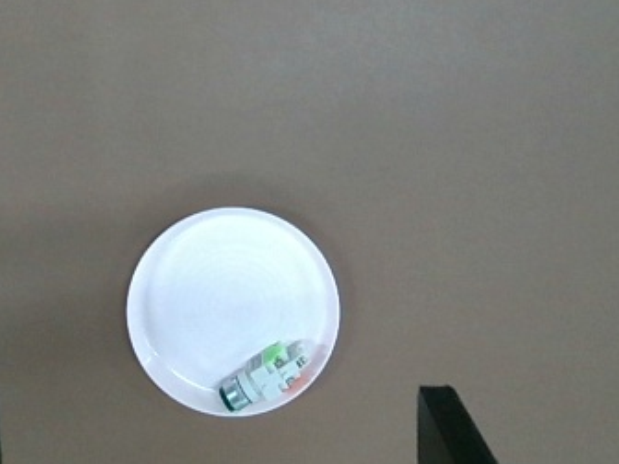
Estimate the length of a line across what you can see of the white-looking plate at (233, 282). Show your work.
True span ≈ 18.4 cm
Opposite edges: (128, 313), (338, 313)
Span in the image = 338 - 128 = 210 px
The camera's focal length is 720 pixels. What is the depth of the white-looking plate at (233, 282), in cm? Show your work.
Distance = focal length · true span / span in the image = 720 · 18.4 / 210 = 63.1 cm
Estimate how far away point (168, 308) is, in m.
0.632
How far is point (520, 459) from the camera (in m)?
0.639
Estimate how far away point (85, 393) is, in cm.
63.8
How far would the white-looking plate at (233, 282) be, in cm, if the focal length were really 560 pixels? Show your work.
Distance = focal length · true span / span in the image = 560 · 18.4 / 210 = 49.1 cm
